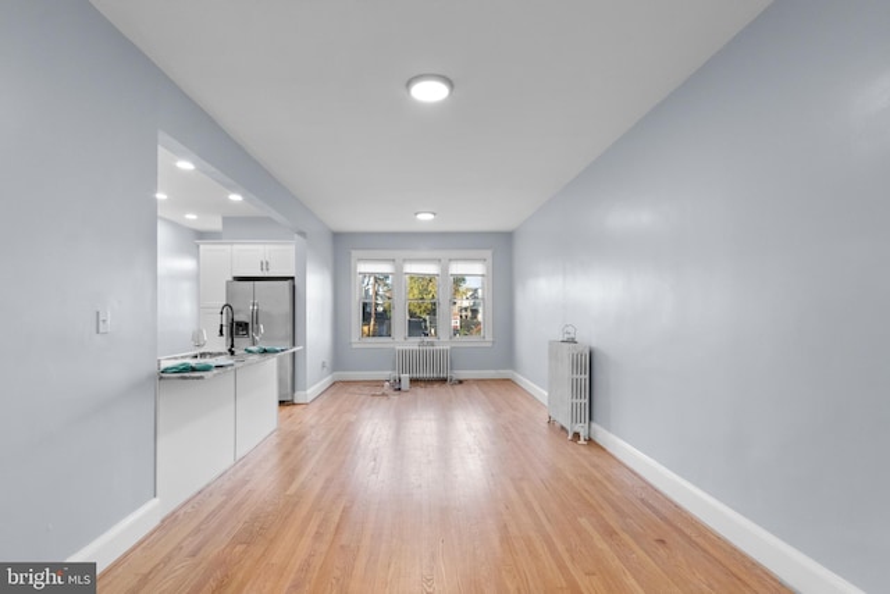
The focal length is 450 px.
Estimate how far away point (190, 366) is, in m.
2.88
